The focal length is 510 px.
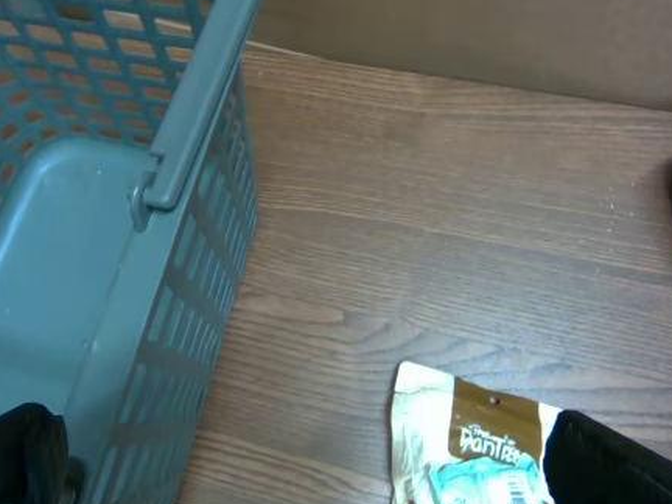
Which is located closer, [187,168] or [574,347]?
[187,168]

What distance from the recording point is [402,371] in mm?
411

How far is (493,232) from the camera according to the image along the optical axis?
0.458 m

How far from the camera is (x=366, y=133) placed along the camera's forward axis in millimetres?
496

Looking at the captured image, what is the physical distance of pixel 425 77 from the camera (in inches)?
20.33

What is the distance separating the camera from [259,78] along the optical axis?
0.522 meters

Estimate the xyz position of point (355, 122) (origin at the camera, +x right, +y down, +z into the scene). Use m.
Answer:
(0.018, -0.127, 0.500)

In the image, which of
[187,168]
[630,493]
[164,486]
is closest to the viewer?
[630,493]

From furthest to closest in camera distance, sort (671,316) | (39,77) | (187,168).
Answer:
(671,316)
(39,77)
(187,168)

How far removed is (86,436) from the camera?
137 millimetres

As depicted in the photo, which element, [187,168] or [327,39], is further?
[327,39]

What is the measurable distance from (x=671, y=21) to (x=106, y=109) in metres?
0.458

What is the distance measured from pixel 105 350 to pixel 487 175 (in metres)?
0.404

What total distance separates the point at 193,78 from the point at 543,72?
406 millimetres

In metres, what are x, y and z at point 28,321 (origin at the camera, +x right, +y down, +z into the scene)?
(-0.266, 0.060, 0.416)

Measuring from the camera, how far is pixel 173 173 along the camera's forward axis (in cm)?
16.6

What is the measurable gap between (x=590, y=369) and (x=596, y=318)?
43 mm

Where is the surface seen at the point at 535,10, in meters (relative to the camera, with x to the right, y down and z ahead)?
(0.163, -0.199, 0.428)

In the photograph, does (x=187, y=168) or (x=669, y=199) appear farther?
(x=669, y=199)

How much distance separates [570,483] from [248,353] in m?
0.357

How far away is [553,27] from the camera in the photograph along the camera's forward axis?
17.32 inches

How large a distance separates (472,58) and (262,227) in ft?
0.841

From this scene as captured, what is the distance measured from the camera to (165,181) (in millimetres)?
165
